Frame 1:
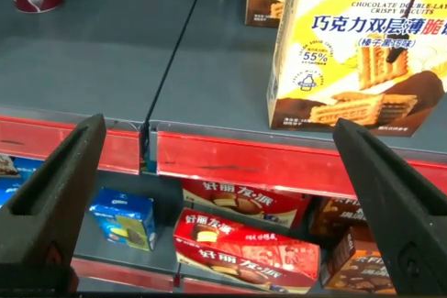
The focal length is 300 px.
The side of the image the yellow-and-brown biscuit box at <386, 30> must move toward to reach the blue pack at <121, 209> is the left.
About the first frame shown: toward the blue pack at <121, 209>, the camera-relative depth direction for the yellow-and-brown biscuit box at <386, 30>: farther
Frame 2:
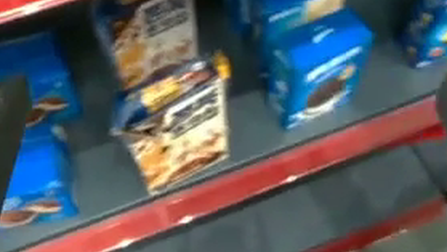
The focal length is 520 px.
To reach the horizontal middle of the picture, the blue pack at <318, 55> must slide left.
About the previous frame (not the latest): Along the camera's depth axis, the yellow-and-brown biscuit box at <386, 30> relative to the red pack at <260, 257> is closer.
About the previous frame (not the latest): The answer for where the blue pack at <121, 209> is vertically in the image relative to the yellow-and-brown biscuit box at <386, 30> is down.
